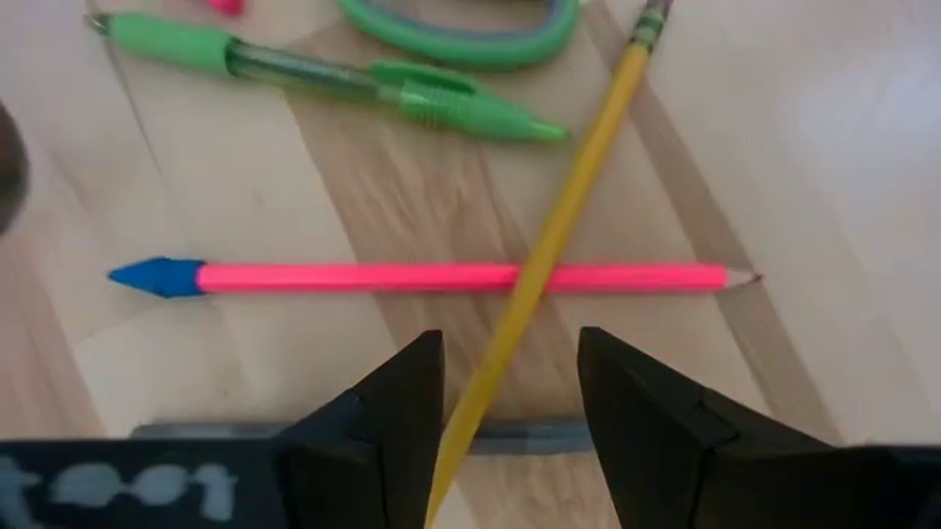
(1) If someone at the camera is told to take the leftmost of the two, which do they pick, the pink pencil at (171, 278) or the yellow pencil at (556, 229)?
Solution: the pink pencil
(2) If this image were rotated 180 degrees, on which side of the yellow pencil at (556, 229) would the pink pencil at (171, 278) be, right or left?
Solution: right
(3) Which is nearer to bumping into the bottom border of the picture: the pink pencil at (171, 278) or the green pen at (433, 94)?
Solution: the pink pencil
